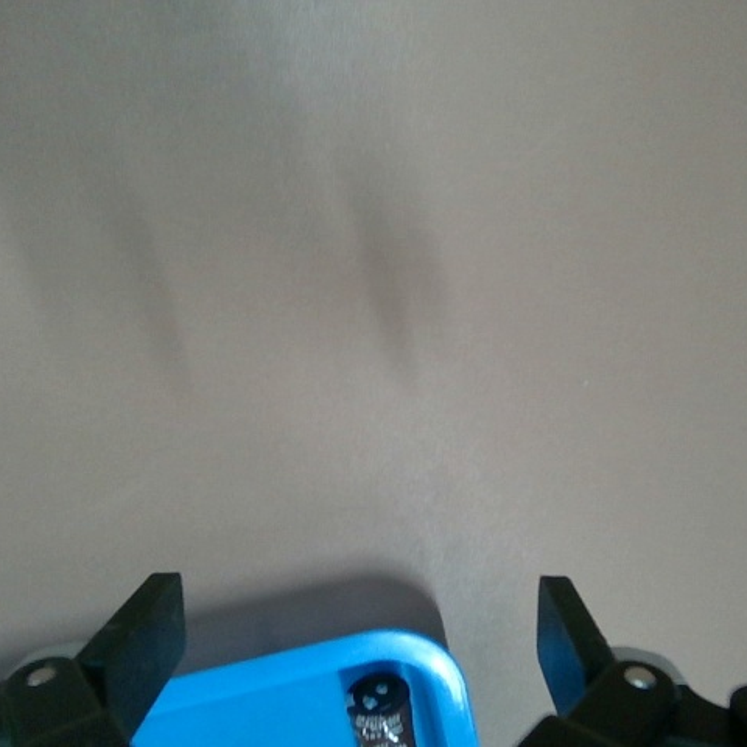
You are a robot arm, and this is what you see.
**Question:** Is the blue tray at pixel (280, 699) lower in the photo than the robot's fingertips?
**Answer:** yes

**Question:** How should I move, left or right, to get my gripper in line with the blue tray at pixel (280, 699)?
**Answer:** left

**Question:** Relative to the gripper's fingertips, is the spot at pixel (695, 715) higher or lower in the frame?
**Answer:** lower

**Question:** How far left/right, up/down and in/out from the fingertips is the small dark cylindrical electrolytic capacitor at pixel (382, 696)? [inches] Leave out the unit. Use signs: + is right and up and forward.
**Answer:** 0.1, -3.4, 3.7

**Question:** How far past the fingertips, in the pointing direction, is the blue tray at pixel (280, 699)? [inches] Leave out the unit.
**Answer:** 4.3

